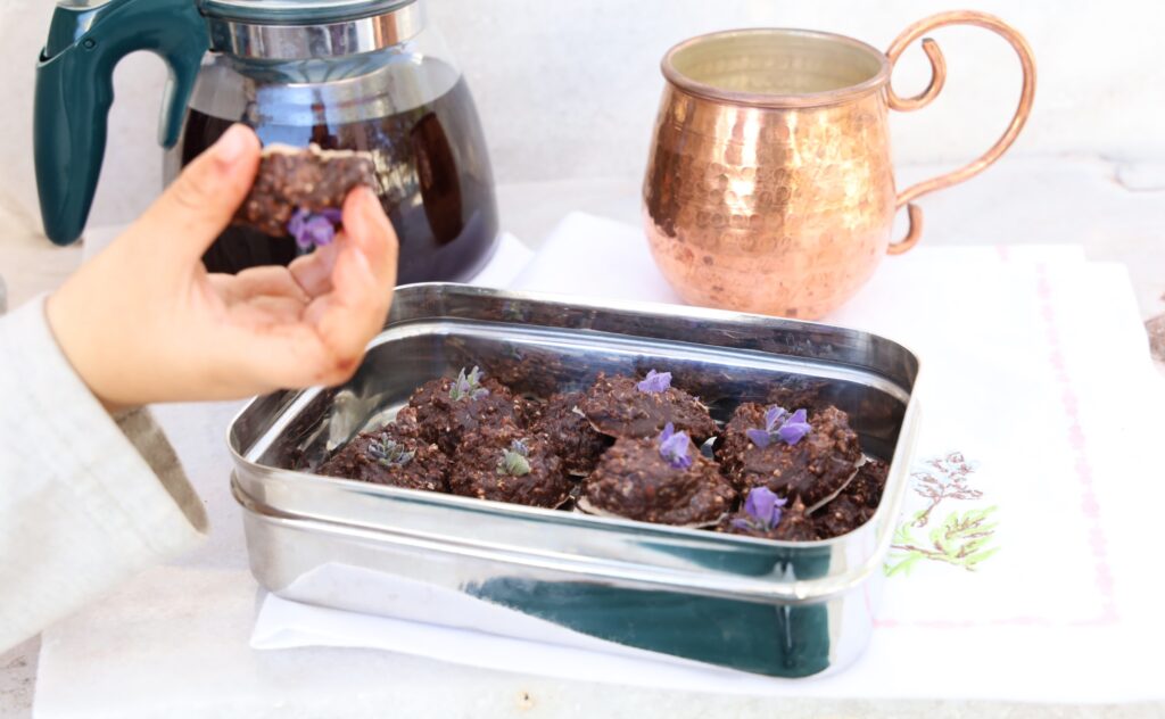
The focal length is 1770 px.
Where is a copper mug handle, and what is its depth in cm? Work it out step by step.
Position in the image: (934, 92)
Opposite edges: (909, 248), (981, 13)
Size in the image = sqrt((981 - 909)^2 + (248 - 13)^2) = 246 px
Actual size: about 8.4 cm
Depth = focal length * actual size / size in the image = 1770 * 8.4 / 246 = 60.4 cm
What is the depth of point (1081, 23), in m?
0.77
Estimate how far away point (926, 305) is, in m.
0.64
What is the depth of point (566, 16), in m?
0.76
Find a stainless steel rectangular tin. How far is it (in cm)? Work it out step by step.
Position in the image: (573, 545)
Opposite edges: (238, 471), (900, 498)
Size in the image = sqrt((900 - 238)^2 + (498 - 471)^2) = 663 px
Actual size: about 18.0 cm
Depth = focal length * actual size / size in the image = 1770 * 18.0 / 663 = 48.1 cm
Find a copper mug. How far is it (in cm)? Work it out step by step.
Position in the image: (790, 164)
Opposite edges: (653, 255), (1000, 21)
Size in the image = sqrt((1000 - 653)^2 + (255 - 21)^2) = 419 px
Actual size: about 13.9 cm
Depth = focal length * actual size / size in the image = 1770 * 13.9 / 419 = 58.7 cm
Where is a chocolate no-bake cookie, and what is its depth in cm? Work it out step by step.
Position in the image: (659, 482)
Opposite edges: (587, 478), (735, 493)
Size in the image = sqrt((735 - 587)^2 + (493 - 478)^2) = 149 px
Actual size: about 4.1 cm
Depth = focal length * actual size / size in the image = 1770 * 4.1 / 149 = 48.7 cm
